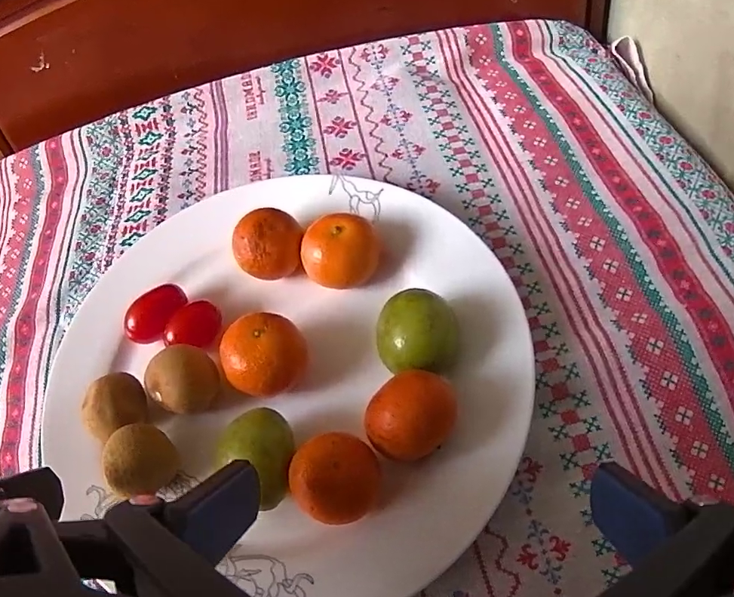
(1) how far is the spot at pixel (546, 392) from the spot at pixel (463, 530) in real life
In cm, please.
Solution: 6.4 cm.
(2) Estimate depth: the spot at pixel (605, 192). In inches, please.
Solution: 10.0 in.
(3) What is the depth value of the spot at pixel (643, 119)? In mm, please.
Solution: 270 mm.
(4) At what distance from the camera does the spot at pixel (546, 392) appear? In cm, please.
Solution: 19.9 cm.
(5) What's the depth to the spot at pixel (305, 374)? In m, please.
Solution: 0.216 m.
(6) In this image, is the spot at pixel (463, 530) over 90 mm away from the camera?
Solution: Yes.
